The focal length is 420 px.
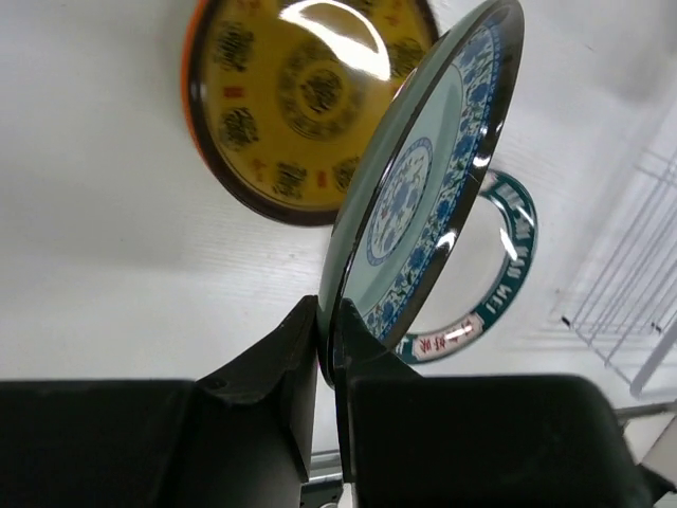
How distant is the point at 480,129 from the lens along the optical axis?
0.186 meters

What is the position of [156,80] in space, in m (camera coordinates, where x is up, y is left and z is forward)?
(0.094, 0.097, 0.216)

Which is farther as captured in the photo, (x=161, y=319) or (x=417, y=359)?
(x=417, y=359)

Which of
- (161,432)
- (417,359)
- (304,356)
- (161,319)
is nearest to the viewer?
(161,432)

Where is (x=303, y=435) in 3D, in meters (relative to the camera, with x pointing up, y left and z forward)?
(-0.039, 0.008, 0.091)

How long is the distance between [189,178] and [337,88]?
102 millimetres

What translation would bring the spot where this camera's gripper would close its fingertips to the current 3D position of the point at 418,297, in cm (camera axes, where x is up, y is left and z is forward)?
(-0.3, -4.6, 6.6)

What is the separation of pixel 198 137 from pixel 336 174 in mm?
87

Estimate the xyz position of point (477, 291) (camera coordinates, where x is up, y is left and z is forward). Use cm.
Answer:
(-2.9, -12.6, 38.4)

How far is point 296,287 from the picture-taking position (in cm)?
31.3

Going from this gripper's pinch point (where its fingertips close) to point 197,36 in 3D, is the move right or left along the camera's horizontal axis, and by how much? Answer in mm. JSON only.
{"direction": "left", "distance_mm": 61}

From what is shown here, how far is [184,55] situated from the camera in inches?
7.53

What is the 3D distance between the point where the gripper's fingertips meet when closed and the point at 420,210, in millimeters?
74

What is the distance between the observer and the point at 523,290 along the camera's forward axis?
1.434ft

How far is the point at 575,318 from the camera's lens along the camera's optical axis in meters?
0.510

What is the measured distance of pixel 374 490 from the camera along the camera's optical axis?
1.14 inches

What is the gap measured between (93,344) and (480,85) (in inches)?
10.63

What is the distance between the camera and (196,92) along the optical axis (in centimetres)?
19.8

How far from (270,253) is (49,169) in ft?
0.443

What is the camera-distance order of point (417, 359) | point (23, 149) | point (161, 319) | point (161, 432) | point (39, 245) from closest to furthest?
point (161, 432)
point (23, 149)
point (39, 245)
point (161, 319)
point (417, 359)

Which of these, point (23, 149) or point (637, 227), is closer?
point (23, 149)

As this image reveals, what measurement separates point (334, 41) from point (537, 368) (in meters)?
0.474

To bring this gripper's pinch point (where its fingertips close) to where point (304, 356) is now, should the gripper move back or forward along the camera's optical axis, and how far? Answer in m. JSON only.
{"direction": "back", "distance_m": 0.056}

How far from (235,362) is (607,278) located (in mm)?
539

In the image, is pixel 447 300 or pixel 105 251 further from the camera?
pixel 447 300

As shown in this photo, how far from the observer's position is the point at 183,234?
25.9 centimetres

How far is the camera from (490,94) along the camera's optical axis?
0.558 feet
